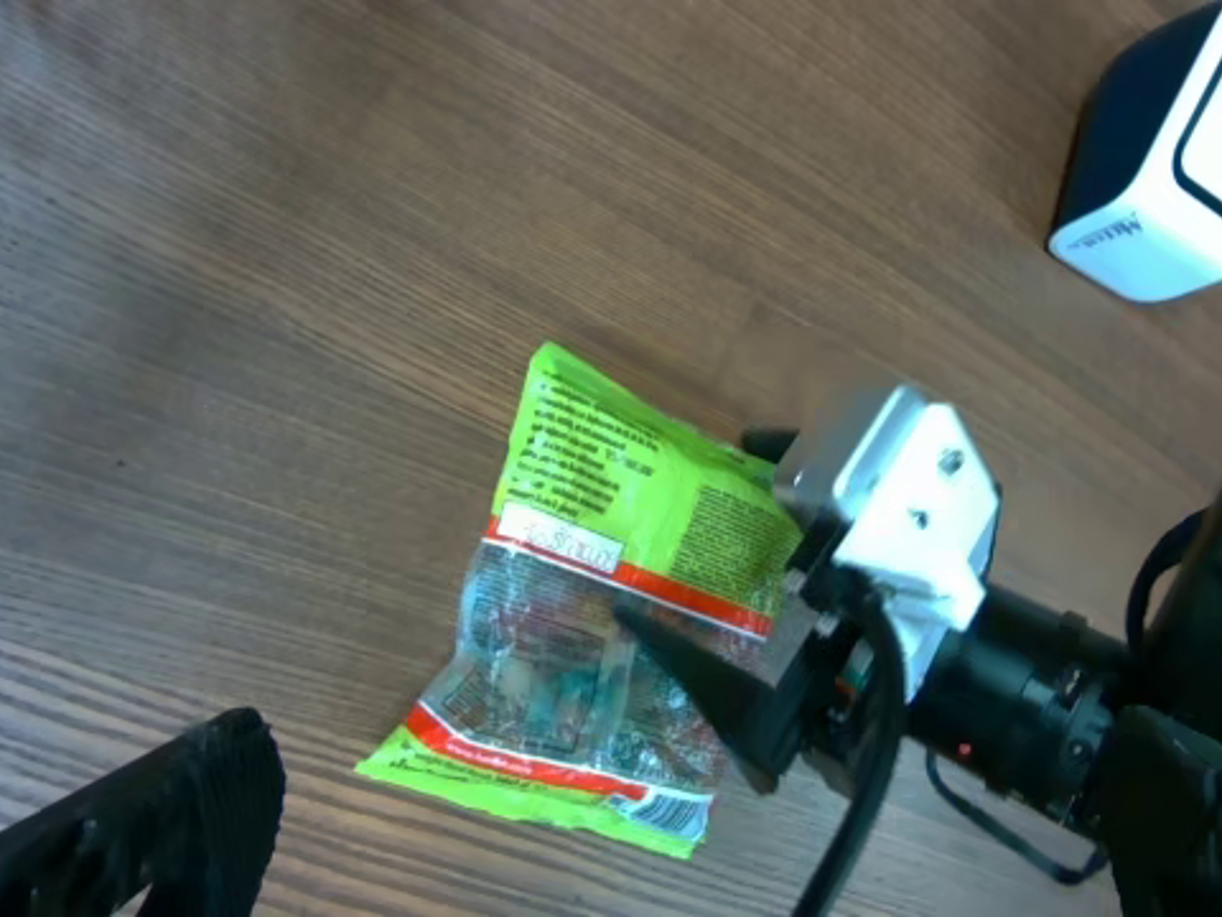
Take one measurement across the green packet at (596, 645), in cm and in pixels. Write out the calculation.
Actual size ≈ 15.5 cm
Opposite edges: (523, 817), (689, 429)
Apparent size = √((689 − 523)² + (817 − 429)²) = 422 px
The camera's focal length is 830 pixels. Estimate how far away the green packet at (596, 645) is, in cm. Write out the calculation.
Distance = focal length × actual size / apparent size = 830 × 15.5 / 422 = 30.5 cm
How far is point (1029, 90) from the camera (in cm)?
42.6
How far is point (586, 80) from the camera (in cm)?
32.5
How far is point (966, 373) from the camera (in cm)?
40.7
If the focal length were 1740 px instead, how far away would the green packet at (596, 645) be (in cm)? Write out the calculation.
Distance = focal length × actual size / apparent size = 1740 × 15.5 / 422 = 63.9 cm
